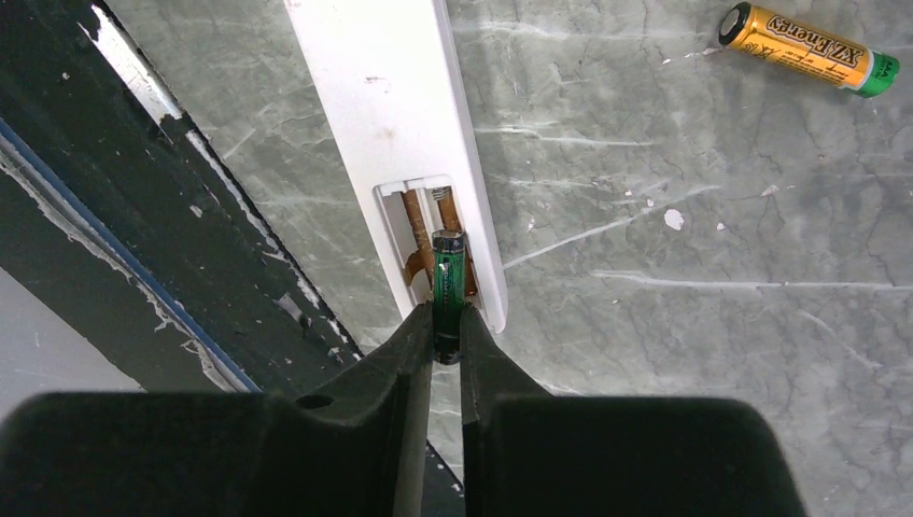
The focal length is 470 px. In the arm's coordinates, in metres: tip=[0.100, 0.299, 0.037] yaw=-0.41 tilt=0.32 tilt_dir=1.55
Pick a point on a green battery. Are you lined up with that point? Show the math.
Green battery: pixel (448, 241)
Spot straight below the gripper: (458, 266)
Offset right in the picture ≈ 0.001 m
Offset up in the picture ≈ 0.027 m
Picture right, in the arm's axes = (cos(yaw), sin(yaw)) = (cos(-0.41), sin(-0.41)) = (0.917, -0.399)
Picture up, in the arm's axes = (-sin(yaw), cos(yaw)) = (0.399, 0.917)
Move = offset right × picture right + offset up × picture up = 0.001 × (0.917, -0.399) + 0.027 × (0.399, 0.917) = (0.012, 0.024) m
New position = tip + move = (0.100, 0.299) + (0.012, 0.024) = (0.112, 0.323) m
Distance to move = √(0.012² + 0.024²) = 0.027 m
Lined up (within 0.02 m)? 0.027 ≥ 0.02, so no
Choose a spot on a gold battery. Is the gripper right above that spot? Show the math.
Gold battery: pixel (781, 40)
Spot straight below the gripper: (458, 266)
Offset right in the picture ≈ 0.082 m
Offset up in the picture ≈ 0.079 m
Picture right, in the arm's axes = (cos(yaw), sin(yaw)) = (cos(-0.41), sin(-0.41)) = (0.917, -0.399)
Picture up, in the arm's axes = (-sin(yaw), cos(yaw)) = (0.399, 0.917)
Move = offset right × picture right + offset up × picture up = 0.082 × (0.917, -0.399) + 0.079 × (0.399, 0.917) = (0.107, 0.040) m
New position = tip + move = (0.100, 0.299) + (0.107, 0.040) = (0.207, 0.339) m
Distance to move = √(0.107² + 0.040²) = 0.114 m
Lined up (within 0.02 m)? 0.114 ≥ 0.02, so no
